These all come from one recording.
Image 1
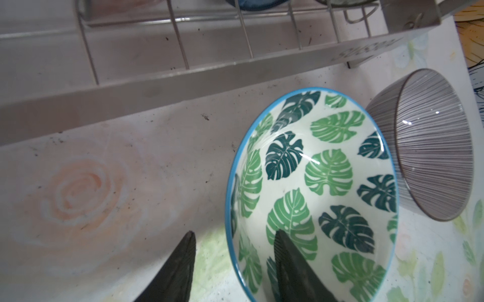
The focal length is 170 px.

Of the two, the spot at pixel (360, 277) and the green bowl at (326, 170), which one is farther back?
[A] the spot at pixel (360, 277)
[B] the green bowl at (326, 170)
[B]

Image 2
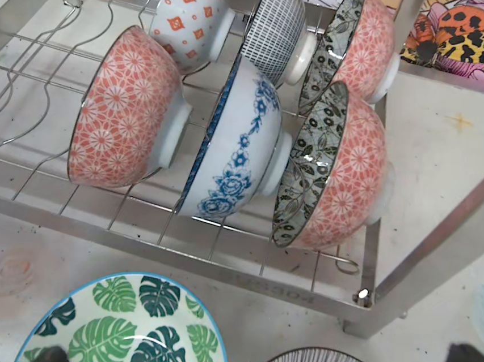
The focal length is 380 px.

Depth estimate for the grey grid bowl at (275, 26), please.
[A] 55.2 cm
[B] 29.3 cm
[B]

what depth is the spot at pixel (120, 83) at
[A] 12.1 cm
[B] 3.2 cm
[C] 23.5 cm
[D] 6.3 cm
[C]

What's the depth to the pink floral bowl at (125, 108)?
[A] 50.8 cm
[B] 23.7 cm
[B]

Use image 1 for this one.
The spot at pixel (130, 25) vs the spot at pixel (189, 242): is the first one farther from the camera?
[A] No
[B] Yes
[B]

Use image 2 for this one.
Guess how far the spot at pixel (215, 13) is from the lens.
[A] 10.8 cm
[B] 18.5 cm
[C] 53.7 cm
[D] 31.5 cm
[D]

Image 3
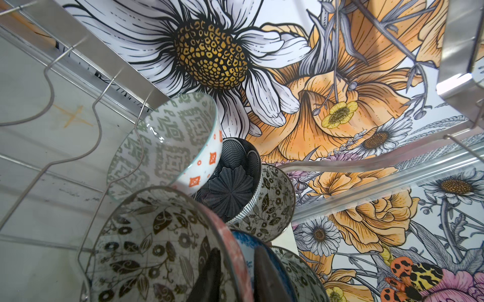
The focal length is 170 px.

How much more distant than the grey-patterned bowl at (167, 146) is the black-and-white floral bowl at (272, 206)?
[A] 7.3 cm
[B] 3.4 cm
[A]

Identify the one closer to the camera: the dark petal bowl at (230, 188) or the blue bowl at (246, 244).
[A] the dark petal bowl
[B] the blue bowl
[B]

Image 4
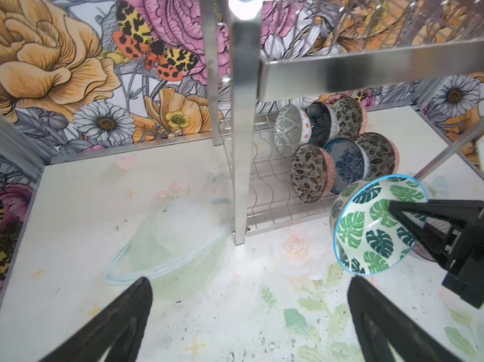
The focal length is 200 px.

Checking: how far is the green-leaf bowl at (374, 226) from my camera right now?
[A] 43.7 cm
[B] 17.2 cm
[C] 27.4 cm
[C]

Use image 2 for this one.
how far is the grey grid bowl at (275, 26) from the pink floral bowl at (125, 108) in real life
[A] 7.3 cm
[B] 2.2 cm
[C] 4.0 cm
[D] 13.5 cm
[D]

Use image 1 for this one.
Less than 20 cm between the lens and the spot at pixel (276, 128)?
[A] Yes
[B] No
[A]

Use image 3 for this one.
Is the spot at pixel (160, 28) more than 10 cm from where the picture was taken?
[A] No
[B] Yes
[B]

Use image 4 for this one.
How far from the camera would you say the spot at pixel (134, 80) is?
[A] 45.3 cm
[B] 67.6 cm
[A]

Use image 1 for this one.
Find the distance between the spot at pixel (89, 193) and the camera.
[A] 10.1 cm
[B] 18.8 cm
[A]

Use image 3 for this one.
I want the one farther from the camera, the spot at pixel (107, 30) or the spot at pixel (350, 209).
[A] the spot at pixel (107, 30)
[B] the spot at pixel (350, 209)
[B]

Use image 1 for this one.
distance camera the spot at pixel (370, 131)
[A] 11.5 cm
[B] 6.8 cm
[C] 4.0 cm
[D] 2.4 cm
[A]

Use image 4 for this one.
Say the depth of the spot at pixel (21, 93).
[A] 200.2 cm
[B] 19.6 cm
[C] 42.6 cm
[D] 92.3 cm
[C]

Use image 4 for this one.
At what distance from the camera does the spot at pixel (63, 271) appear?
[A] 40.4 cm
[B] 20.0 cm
[A]

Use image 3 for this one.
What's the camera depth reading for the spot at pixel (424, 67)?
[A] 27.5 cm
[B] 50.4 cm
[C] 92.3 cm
[A]

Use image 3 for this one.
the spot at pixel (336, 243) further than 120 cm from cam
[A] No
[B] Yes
[A]

